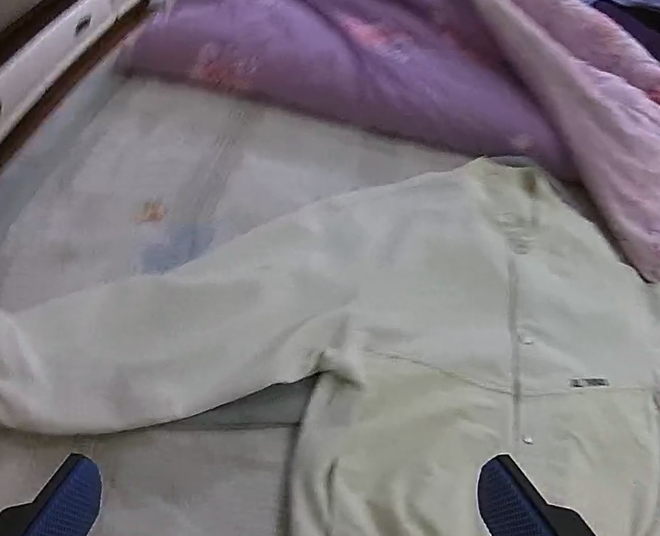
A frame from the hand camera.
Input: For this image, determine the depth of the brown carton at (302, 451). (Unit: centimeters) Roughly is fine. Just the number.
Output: Not visible.
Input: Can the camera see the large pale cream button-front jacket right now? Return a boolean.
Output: True
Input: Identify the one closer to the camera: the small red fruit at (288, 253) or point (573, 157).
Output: Not in the image.
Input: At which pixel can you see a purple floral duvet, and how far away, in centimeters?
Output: (444, 57), 81 cm
